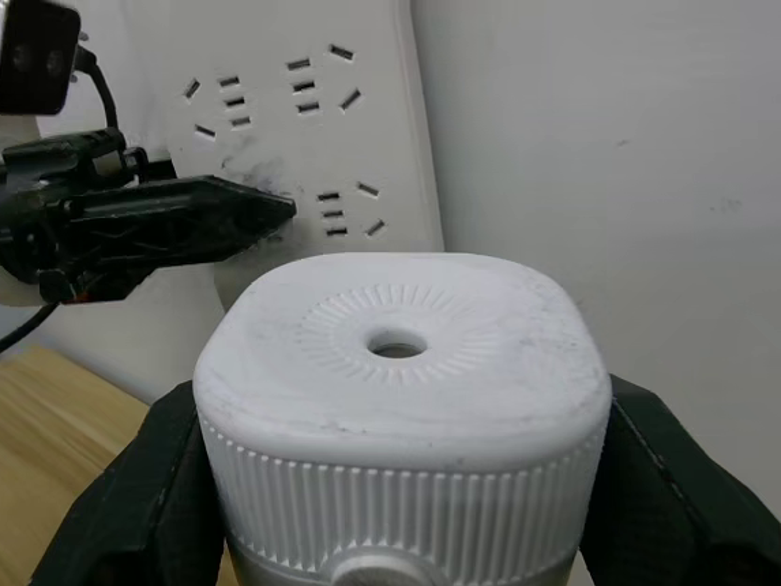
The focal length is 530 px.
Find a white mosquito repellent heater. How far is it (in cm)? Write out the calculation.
Location: (404, 408)
Endpoints: (209, 453), (599, 453)
Size in the image = 599 - 209 = 390 px
Actual size ≈ 4.9 cm
Depth = focal length * actual size / size in the image = 530 * 4.9 / 390 = 6.7 cm
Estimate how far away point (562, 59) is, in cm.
16.8
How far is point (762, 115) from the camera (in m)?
0.146
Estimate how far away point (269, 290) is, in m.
0.093
